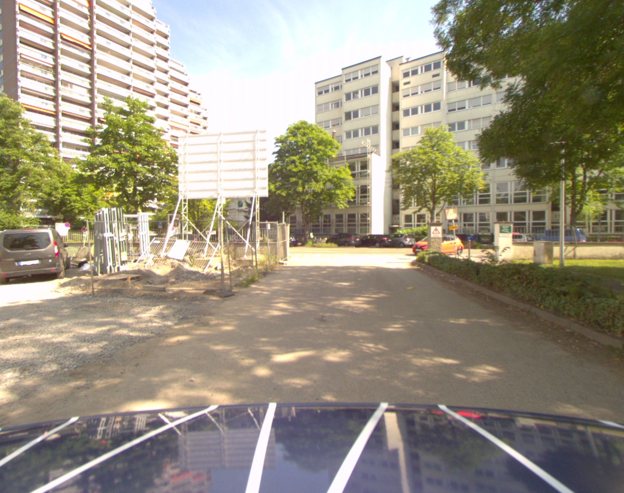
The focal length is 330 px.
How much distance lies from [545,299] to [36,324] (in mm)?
9391

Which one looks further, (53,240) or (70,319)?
(53,240)

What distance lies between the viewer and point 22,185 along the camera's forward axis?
22.2 meters

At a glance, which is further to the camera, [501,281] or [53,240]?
[53,240]

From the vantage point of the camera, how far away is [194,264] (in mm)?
14214

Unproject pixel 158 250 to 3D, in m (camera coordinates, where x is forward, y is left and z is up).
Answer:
(17.82, 8.80, -0.21)

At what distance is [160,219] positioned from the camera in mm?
42244

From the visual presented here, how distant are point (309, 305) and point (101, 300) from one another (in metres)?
5.49

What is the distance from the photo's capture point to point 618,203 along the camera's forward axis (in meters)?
35.7

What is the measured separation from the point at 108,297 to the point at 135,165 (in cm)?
1469

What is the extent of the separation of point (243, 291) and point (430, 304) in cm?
489

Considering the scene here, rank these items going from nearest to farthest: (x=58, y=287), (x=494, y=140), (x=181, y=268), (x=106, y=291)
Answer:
(x=494, y=140), (x=106, y=291), (x=58, y=287), (x=181, y=268)

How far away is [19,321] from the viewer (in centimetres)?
609

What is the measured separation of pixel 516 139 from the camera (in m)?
7.70

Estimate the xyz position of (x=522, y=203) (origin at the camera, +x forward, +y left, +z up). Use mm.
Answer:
(43503, -25099, 5271)

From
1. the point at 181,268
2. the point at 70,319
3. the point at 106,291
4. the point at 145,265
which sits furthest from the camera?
the point at 145,265

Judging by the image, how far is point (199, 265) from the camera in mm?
14487

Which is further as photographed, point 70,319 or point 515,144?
point 515,144

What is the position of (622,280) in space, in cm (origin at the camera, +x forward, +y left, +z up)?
(1062, -873, -94)

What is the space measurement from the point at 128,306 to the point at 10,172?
27.8 meters

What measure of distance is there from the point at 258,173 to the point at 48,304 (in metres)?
11.3

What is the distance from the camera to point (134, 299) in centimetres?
785

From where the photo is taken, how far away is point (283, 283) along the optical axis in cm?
1082
